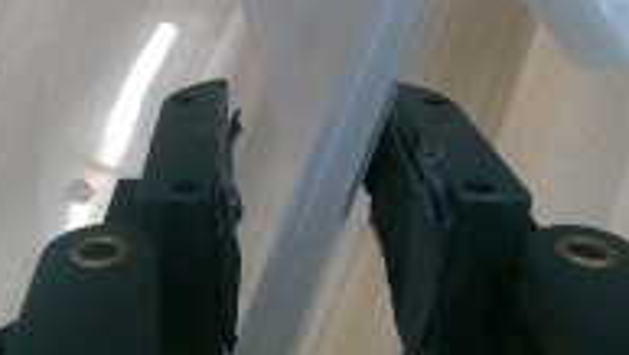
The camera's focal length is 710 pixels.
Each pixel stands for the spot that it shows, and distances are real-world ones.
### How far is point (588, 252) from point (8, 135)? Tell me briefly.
approx 15.6 cm

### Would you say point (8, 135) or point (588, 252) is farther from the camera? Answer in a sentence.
Point (8, 135) is the more distant one.

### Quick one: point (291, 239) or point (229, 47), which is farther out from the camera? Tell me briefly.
Point (229, 47), I'd say.

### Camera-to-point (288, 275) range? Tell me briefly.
8.0 cm.

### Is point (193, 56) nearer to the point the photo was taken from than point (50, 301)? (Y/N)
N.

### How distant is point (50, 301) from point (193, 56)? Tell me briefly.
About 13.4 cm.

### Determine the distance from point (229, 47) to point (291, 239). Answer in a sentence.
It's about 12.0 cm.

